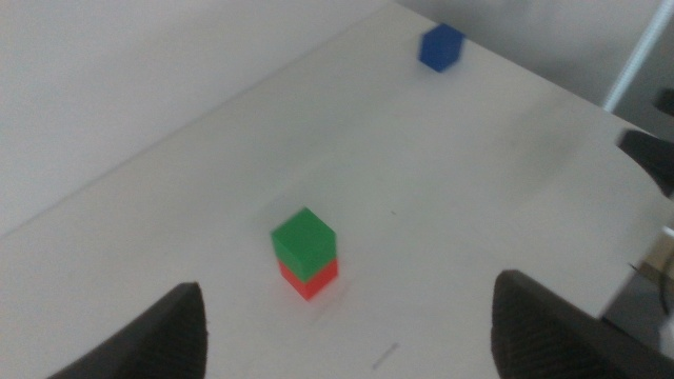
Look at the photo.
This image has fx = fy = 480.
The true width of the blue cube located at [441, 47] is 6.8 cm.
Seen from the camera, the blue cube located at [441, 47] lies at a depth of 76.2 cm.
